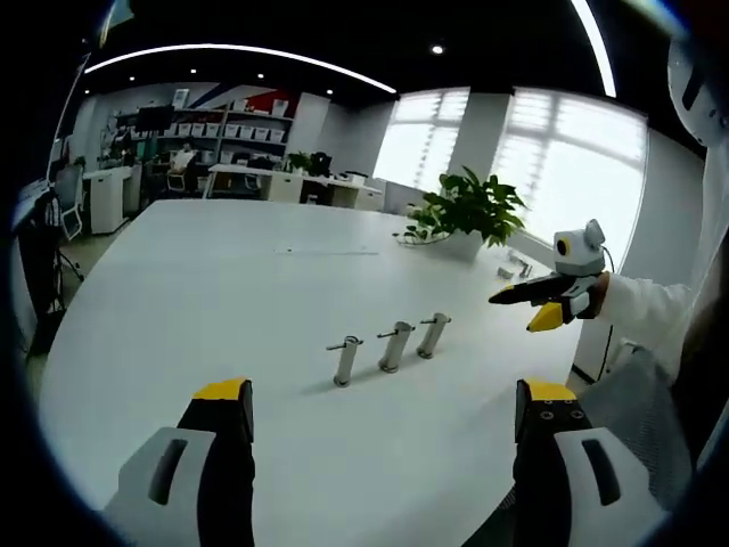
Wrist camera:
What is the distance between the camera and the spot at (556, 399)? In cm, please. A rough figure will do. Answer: 7 cm
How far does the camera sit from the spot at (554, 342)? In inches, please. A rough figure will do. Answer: 18 in
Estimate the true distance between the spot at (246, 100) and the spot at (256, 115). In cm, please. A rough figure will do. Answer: 50 cm
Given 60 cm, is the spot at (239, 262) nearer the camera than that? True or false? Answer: true
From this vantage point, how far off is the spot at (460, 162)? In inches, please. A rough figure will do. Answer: 107 in
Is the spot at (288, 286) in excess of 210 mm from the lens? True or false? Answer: true
